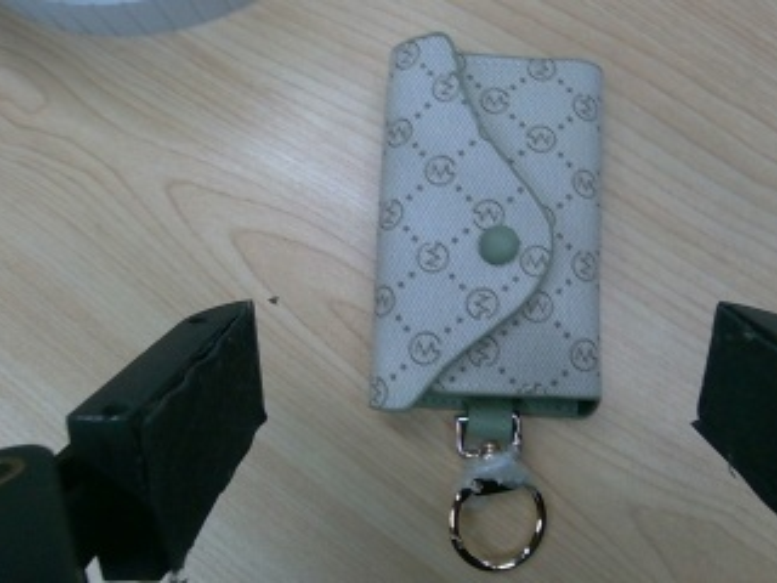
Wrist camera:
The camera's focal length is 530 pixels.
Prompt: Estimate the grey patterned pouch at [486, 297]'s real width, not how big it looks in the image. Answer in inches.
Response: 2.4 in

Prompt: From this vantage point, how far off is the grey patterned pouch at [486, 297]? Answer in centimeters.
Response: 13.7 cm

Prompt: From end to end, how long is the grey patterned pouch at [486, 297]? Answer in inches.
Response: 4.5 in

